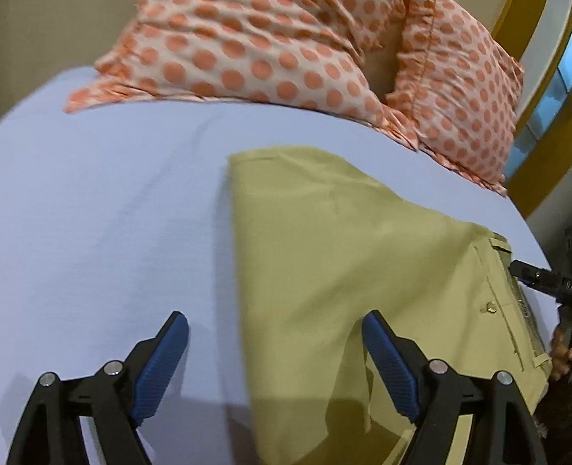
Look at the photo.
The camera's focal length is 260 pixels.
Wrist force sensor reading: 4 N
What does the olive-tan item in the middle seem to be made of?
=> It seems to be made of woven fabric.
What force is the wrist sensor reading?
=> 4 N
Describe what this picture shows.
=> An olive-tan garment lies on a light blue-grey sheet, with dark gripper fingers in front and a spotted orange-and-beige cloth behind.
Depth reading at the spot at (459, 316) in millimetres? Roughly is fine. Write numbers in words.
=> One hundred forty-nine millimetres
Say the depth of the folded pants located at (344, 242). Report lengths in millimetres. Roughly is fine. Write numbers in words.
=> One hundred forty-five millimetres
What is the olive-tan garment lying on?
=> It is lying on a flat surface covered with a light blue-grey sheet.
Which object, the bed located at (88, 226) or the spot at (318, 134), has more distance to the camera?
=> The spot at (318, 134)
